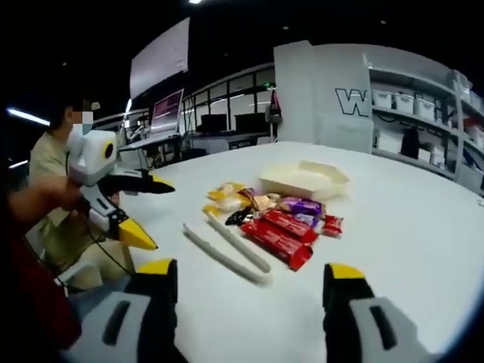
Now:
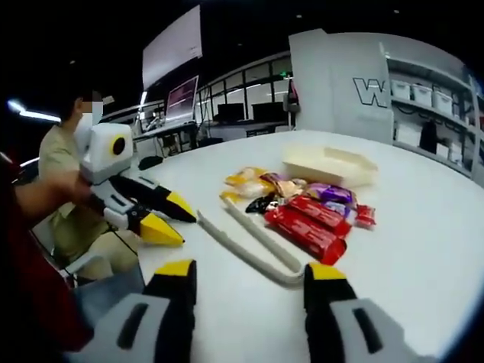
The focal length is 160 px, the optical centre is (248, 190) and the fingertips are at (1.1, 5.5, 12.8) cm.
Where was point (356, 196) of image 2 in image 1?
[325, 207]
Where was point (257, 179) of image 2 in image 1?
[236, 195]
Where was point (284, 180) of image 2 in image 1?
[259, 195]
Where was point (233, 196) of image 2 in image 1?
[214, 210]
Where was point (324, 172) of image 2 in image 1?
[296, 187]
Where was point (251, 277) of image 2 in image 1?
[230, 278]
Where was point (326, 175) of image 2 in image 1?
[298, 189]
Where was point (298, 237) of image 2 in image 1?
[270, 245]
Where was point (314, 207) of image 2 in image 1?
[285, 219]
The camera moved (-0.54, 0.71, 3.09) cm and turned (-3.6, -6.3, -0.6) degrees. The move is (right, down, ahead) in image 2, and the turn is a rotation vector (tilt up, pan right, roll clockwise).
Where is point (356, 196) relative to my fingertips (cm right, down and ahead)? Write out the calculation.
Match in image 1: (325, 207)
Lens distortion: too large to triangulate
Depth by eye ≈ 20.6 cm
Right of the camera ≈ 16.4 cm
Down from the camera ≈ 0.9 cm
Offset = (right, down, depth) - fingertips = (16.4, 0.9, 20.6) - (1.1, 5.5, 12.8) = (15.3, -4.6, 7.8) cm
Between the fingers? no
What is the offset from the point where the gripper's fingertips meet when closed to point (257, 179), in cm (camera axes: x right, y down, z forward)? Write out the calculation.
Match in image 1: (236, 195)
Lens distortion: small
Without the rotation = (236, 195) rotated by (3.6, 6.3, 0.6) degrees = (254, 185)
Disparity in y = 185 - 179 = 6 px, too small to triangulate
Depth by eye ≈ 27.1 cm
Right of the camera = (x - centre x) * depth / focal length = (257 - 248) * 27.1 / 160 = 1.5 cm
Down from the camera = (y - centre y) * depth / focal length = (179 - 190) * 27.1 / 160 = -1.9 cm
Offset = (right, down, depth) - fingertips = (1.5, -1.9, 27.1) - (1.1, 5.5, 12.8) = (0.4, -7.4, 14.3) cm
Between the fingers? no
